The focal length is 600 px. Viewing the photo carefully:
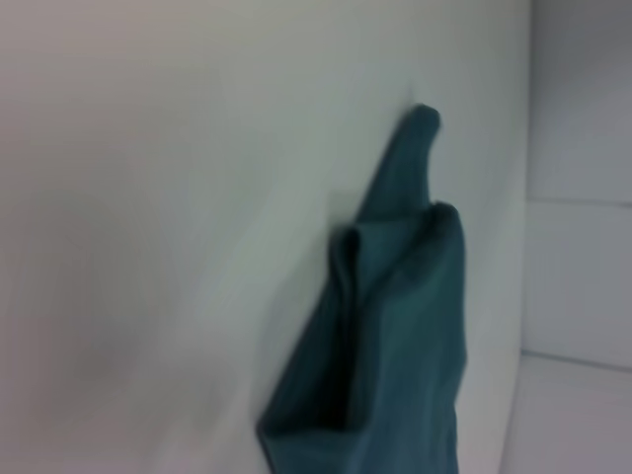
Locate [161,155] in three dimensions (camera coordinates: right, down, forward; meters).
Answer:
(-0.038, -0.022, 0.154)

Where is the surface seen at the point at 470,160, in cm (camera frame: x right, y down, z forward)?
(14.7, -7.4, 55.0)

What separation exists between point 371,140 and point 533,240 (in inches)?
33.83

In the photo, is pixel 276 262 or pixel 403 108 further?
pixel 403 108

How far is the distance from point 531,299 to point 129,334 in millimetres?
1123

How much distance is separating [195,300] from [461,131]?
15.15 inches

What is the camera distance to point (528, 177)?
1004 mm

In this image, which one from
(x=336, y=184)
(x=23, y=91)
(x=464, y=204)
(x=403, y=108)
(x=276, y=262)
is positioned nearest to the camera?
(x=23, y=91)

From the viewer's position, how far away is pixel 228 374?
0.19 meters

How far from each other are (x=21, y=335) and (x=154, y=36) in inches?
3.02

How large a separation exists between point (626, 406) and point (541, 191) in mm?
443

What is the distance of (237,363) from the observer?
0.20 m

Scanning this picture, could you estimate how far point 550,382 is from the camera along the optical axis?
3.894 feet

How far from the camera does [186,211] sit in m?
0.17

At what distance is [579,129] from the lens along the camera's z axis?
0.92 m

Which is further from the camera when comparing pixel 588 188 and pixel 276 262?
pixel 588 188

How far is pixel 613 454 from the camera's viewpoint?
1050 mm

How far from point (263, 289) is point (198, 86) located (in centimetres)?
7.6

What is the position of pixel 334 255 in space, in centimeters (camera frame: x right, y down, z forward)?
(1.1, 0.6, 26.5)

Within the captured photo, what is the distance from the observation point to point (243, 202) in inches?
7.59

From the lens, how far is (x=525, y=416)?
1146 millimetres

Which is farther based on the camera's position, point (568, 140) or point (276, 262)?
point (568, 140)

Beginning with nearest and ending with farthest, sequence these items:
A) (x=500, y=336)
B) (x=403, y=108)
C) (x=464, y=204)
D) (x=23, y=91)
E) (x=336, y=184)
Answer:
(x=23, y=91) → (x=336, y=184) → (x=403, y=108) → (x=464, y=204) → (x=500, y=336)
